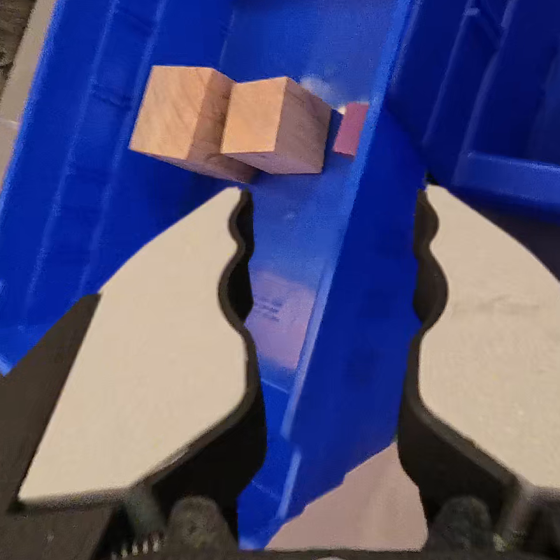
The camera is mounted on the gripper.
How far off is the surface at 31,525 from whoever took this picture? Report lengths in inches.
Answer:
2.5 in.
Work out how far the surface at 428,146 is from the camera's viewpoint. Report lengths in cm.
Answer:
16.0 cm.
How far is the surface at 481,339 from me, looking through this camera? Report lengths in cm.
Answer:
8.0 cm.
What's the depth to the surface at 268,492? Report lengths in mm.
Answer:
186 mm.
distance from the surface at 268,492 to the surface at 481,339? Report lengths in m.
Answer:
0.128 m.
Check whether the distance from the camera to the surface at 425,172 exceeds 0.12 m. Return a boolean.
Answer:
True
